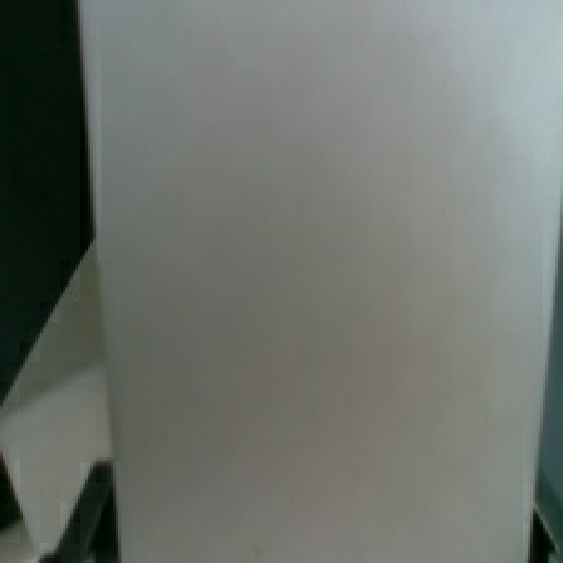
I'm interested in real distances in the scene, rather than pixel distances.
**Question:** How much distance lies between the spot at pixel (41, 275) and the spot at pixel (6, 252), point to point? Tell me briefly.
**Answer:** Approximately 1.7 cm.

**Question:** dist the spot at pixel (51, 154) to the spot at pixel (51, 172)? Tell me briefly.
**Answer:** About 0.5 cm.

**Question:** Based on this photo, what's the distance between the spot at pixel (59, 167) and the spot at pixel (66, 134)? Tell me briefly.
**Answer:** It comes to 1.0 cm.

**Question:** Are the camera and the spot at pixel (6, 252) less than 15 cm apart?
**Answer:** No

